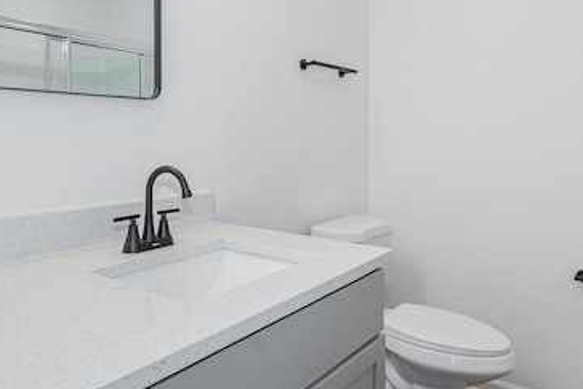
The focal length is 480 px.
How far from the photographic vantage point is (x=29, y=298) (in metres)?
0.83

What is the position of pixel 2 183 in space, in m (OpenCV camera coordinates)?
(-0.67, -0.03, 1.04)

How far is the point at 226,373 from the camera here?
2.61 feet

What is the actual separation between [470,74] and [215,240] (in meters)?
1.58

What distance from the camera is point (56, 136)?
3.75 feet

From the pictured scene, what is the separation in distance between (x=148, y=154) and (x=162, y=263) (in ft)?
1.16

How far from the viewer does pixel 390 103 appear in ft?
8.34

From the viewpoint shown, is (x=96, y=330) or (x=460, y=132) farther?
(x=460, y=132)

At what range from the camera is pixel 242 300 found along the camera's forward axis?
89cm

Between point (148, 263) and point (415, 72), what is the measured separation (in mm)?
1796

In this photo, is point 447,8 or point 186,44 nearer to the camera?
point 186,44

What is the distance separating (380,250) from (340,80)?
123 centimetres

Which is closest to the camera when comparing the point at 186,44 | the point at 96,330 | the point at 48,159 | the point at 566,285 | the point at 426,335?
the point at 96,330

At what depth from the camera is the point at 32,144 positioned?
1091 millimetres

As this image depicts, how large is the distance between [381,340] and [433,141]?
1.36m

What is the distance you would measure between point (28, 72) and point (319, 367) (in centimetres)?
94

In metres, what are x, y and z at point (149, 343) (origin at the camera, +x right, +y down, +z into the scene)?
(-0.20, 0.21, 0.69)

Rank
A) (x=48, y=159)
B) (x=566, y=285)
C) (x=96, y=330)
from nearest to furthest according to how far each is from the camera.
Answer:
(x=96, y=330) < (x=48, y=159) < (x=566, y=285)

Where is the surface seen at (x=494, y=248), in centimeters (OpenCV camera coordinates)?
(90, 23, 235)

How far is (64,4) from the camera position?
113cm

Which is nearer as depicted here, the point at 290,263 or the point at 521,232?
the point at 290,263

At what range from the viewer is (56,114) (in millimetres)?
1138

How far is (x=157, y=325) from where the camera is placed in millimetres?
750
